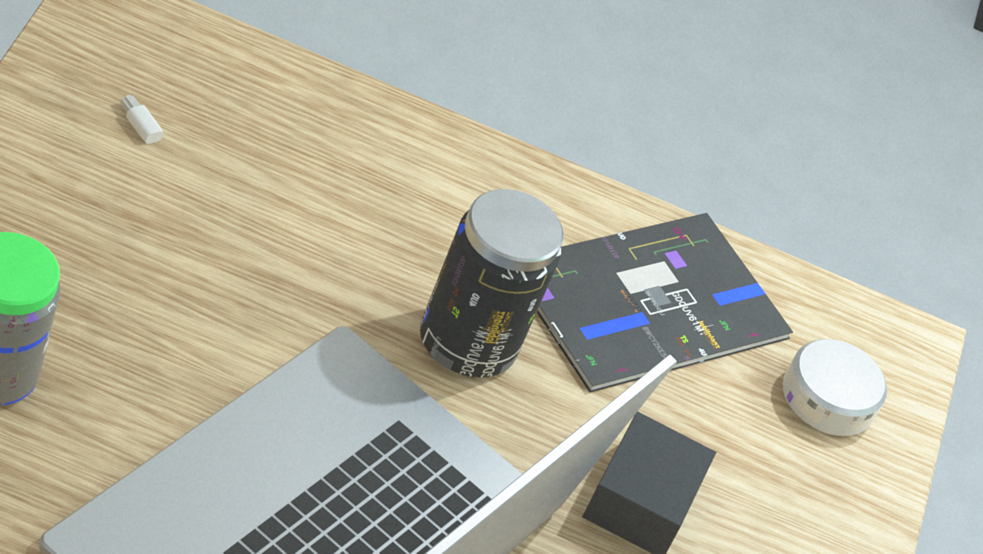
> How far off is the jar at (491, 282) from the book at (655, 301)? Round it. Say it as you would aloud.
Twenty-four centimetres
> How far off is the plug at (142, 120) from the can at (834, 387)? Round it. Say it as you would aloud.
Sixty-three centimetres
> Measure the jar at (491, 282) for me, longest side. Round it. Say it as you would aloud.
Sixteen centimetres
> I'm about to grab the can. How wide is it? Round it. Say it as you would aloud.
Eight centimetres
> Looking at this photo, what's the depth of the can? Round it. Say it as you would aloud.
Two hundred twenty-six centimetres
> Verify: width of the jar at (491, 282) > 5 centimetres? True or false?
True
